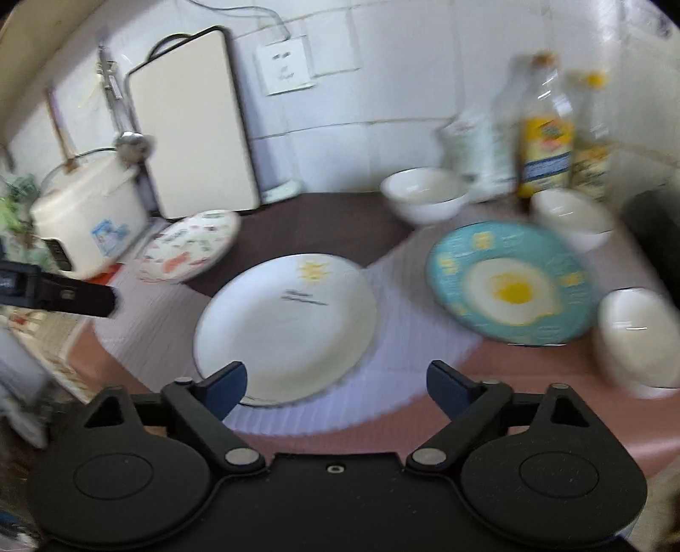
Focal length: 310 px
Compare the depth of the spot at pixel x=505, y=262 and the spot at pixel x=435, y=342. Which is farther?

The spot at pixel x=505, y=262 sits farther back.

So how far away from us is the spot at pixel x=481, y=229 in this picture?

Depth: 36.6cm.

For this image, determine the depth of the spot at pixel x=315, y=176.

Depth: 54.8cm.

Is the spot at pixel x=316, y=147 nearer the camera than the spot at pixel x=487, y=229, or is it the reverse?

That would be the spot at pixel x=487, y=229.

Checking: how far is the spot at pixel x=190, y=410 from my camera right now?

It's 7.3cm away.

